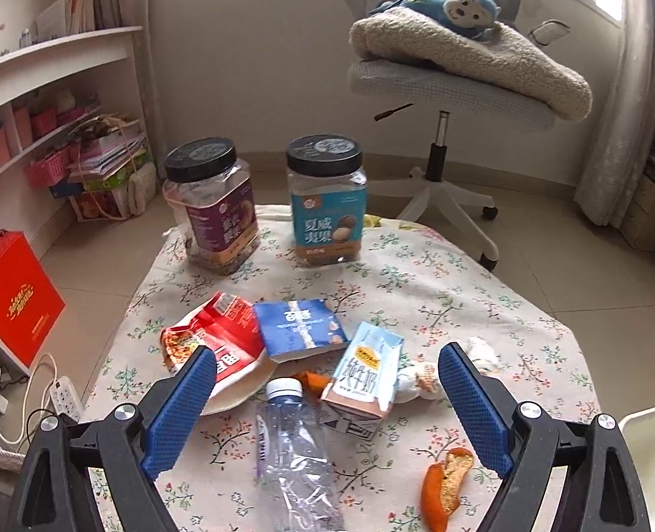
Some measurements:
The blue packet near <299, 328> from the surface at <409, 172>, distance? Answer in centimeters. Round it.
114 centimeters
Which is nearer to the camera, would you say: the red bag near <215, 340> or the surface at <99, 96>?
the red bag near <215, 340>
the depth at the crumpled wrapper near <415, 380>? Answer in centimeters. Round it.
26 centimeters
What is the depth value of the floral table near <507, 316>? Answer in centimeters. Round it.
35 centimeters
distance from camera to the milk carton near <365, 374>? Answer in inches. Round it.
10 inches
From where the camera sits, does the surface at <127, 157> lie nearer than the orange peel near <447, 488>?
no
